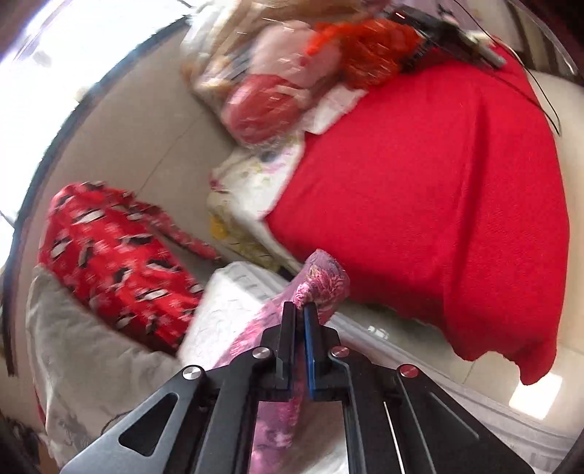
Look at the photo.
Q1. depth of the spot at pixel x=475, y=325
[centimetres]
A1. 14.0 cm from the camera.

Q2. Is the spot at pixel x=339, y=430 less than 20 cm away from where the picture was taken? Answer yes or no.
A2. yes

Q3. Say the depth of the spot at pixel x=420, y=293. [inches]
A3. Maybe 7.1 in.

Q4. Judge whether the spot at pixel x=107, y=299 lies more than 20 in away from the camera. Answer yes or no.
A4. no

